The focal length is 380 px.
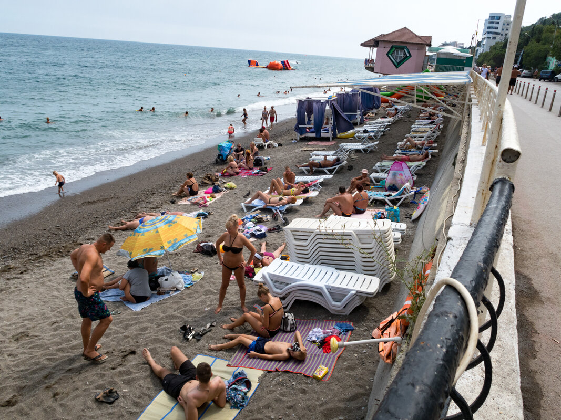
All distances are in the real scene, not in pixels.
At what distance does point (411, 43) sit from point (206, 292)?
3054cm

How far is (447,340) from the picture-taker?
0.61 metres

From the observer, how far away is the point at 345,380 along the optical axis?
4015 millimetres

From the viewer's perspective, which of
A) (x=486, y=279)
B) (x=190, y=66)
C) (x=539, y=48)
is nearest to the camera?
(x=486, y=279)

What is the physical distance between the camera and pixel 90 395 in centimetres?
423

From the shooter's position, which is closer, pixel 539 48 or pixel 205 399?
pixel 205 399

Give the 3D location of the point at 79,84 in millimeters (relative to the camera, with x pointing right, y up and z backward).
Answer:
(-21218, 13271, -40910)

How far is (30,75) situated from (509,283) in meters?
54.6

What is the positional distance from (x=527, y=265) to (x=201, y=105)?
33.2 metres

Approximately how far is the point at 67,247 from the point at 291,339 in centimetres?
637

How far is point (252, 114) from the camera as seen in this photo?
3177 centimetres

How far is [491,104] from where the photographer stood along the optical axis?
5.24m

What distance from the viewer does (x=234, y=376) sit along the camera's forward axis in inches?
164

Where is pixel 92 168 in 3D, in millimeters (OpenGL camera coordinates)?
(-7606, 1698, -15680)

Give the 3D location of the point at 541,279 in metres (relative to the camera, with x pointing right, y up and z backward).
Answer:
(2.41, -0.64, -3.45)

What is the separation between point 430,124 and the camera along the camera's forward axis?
16367 millimetres

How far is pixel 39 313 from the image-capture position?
19.7ft

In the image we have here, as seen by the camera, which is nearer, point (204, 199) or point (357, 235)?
point (357, 235)

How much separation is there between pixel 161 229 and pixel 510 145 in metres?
5.33

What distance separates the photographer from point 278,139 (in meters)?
19.8

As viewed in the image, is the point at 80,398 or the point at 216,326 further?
the point at 216,326

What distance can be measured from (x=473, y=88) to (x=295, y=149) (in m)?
7.18

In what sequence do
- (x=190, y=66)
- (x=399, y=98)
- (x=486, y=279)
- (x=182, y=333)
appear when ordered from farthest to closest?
(x=190, y=66) → (x=399, y=98) → (x=182, y=333) → (x=486, y=279)
